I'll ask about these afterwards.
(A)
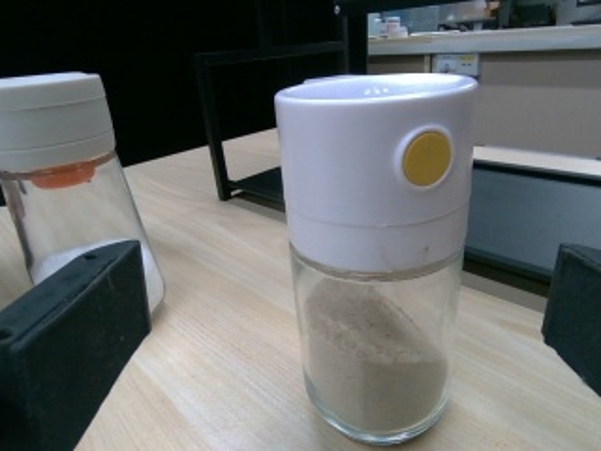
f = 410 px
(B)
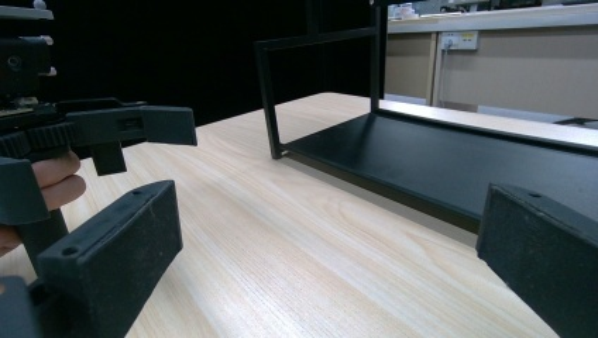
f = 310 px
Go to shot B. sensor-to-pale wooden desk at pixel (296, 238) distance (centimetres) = 24.6
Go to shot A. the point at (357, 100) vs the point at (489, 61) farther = point at (489, 61)
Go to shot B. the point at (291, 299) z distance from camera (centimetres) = 19.2
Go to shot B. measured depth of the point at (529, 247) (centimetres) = 7.5
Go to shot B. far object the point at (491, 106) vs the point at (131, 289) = point at (491, 106)
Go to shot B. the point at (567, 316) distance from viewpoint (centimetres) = 6.6
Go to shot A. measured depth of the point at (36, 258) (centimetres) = 19.8
